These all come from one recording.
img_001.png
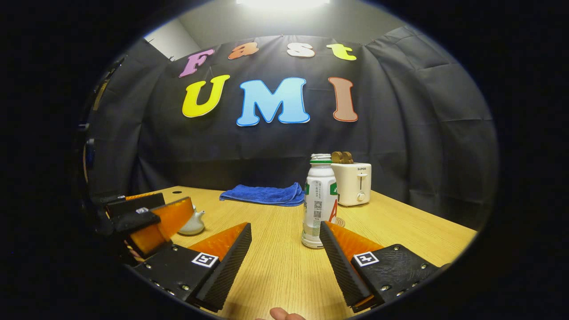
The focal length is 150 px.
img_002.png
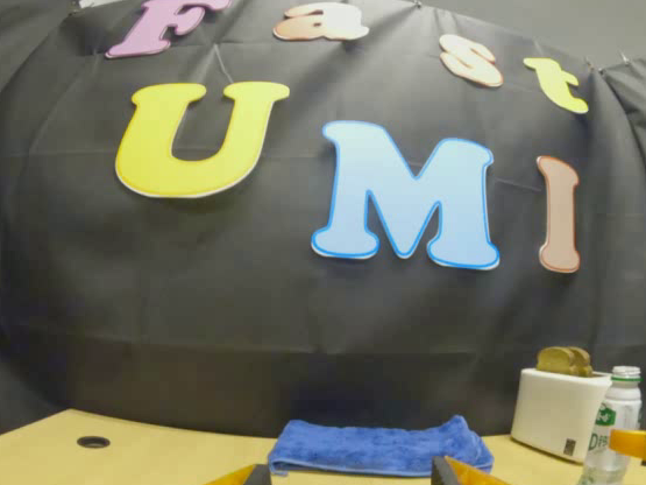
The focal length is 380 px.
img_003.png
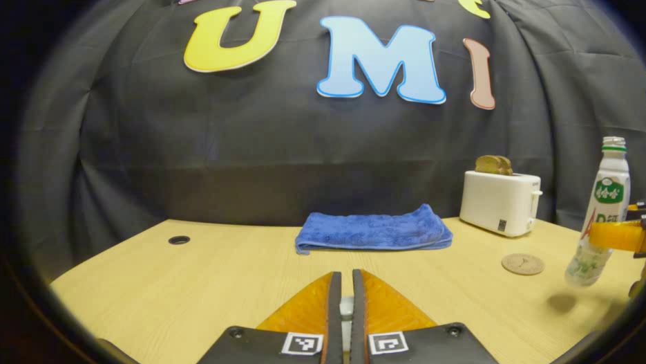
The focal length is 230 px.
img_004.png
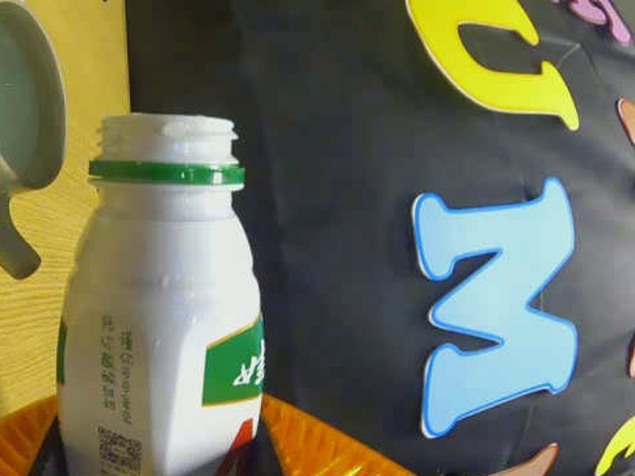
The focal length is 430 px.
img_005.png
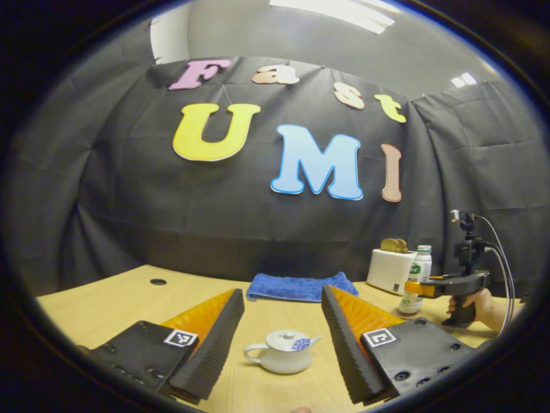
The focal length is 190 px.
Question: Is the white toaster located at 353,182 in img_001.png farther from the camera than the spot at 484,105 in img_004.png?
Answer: No

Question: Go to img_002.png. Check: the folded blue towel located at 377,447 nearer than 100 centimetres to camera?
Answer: Yes

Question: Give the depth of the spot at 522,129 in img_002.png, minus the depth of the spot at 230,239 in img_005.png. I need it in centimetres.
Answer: 19.3 centimetres

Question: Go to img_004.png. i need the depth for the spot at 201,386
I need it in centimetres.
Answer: Approximately 8.6 centimetres

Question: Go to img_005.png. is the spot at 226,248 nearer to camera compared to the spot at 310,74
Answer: Yes

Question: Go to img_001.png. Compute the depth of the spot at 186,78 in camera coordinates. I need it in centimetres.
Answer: Approximately 59.8 centimetres

